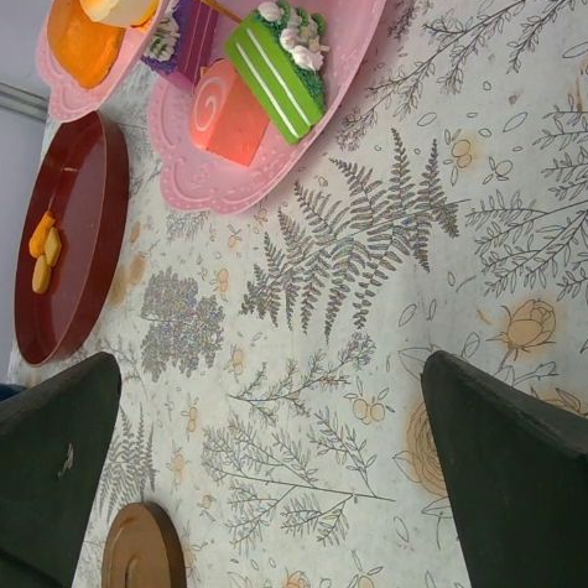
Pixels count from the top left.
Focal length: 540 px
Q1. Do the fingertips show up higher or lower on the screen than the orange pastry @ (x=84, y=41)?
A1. lower

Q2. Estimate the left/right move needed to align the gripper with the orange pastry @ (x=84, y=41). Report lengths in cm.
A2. left 10.3

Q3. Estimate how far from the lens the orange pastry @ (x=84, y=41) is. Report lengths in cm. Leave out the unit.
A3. 29.3

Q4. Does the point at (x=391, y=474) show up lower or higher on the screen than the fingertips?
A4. lower

